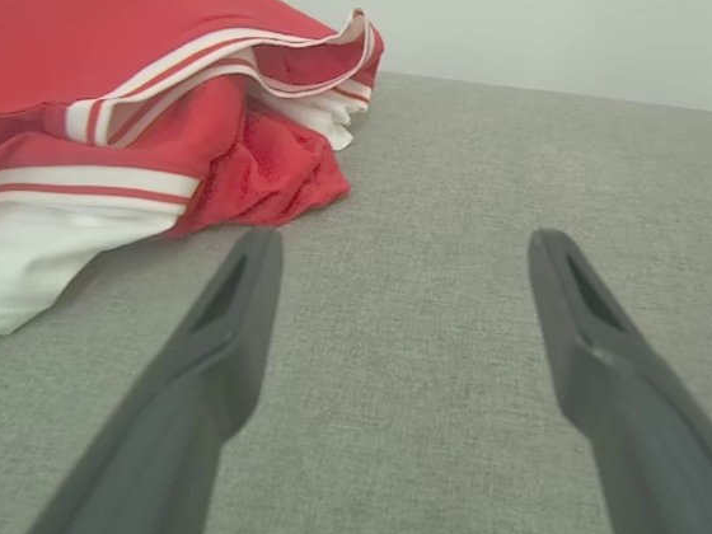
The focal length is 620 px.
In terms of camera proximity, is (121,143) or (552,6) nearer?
(121,143)

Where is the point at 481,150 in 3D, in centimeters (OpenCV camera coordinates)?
(7.7, -7.2, 37.2)

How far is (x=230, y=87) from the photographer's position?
298 mm

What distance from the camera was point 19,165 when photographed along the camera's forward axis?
25.5cm

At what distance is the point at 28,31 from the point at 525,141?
28.0 cm

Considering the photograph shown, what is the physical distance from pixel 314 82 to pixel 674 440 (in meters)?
0.315

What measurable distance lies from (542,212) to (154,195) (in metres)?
0.190

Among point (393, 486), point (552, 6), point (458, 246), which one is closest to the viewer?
point (393, 486)

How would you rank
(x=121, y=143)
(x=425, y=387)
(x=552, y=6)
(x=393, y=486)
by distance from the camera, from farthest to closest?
(x=552, y=6), (x=121, y=143), (x=425, y=387), (x=393, y=486)

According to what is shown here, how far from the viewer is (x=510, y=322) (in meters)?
0.260

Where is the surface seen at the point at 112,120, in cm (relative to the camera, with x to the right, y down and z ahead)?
(-10.1, -6.1, 25.7)

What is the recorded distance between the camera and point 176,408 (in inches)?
2.97

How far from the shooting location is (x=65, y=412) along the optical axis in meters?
0.235

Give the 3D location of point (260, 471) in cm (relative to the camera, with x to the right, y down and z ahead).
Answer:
(-3.2, 6.9, 21.6)

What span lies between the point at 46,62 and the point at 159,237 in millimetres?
91

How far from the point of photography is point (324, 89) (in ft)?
1.134

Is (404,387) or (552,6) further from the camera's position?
(552,6)

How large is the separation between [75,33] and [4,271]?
0.369ft

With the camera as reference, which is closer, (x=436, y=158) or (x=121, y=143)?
(x=121, y=143)

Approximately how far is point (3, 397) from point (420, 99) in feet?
1.047

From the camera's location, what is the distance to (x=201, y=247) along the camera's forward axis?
0.299 m

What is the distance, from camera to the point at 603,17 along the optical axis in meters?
0.621

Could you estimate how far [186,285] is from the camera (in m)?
0.279
